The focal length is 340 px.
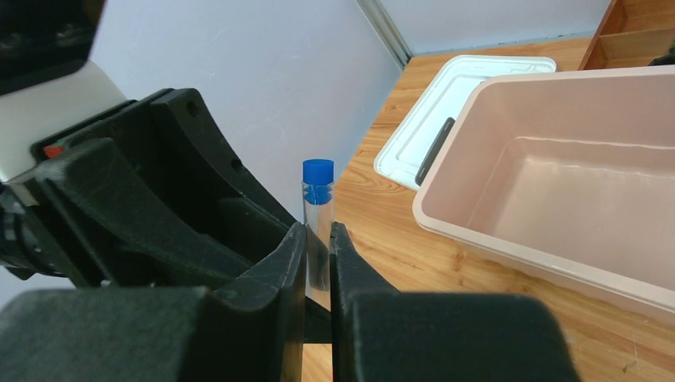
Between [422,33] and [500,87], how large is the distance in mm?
406

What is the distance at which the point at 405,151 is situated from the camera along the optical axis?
2.142ft

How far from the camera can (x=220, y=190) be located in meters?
0.157

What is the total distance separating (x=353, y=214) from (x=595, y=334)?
1.309ft

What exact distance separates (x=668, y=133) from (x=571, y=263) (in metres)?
0.207

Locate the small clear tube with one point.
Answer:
(318, 199)

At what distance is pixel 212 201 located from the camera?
0.162 m

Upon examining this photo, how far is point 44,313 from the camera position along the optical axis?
0.033m

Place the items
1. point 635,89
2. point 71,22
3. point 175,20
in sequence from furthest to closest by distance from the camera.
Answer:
point 175,20 > point 635,89 > point 71,22

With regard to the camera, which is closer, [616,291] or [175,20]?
[616,291]

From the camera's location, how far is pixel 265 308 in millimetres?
60

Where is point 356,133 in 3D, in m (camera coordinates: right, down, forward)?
(0.052, -0.131, 0.807)

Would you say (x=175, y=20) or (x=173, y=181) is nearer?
(x=173, y=181)

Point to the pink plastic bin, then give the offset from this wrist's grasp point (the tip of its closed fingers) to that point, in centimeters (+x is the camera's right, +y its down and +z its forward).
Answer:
[557,208], offset (29.2, 0.5, 28.5)

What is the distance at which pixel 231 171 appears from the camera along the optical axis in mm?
158

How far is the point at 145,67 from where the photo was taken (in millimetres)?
514

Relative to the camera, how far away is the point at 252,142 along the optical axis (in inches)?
25.55

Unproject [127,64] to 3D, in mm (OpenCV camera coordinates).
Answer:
(-304, -183, 500)

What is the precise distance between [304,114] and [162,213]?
60.6cm
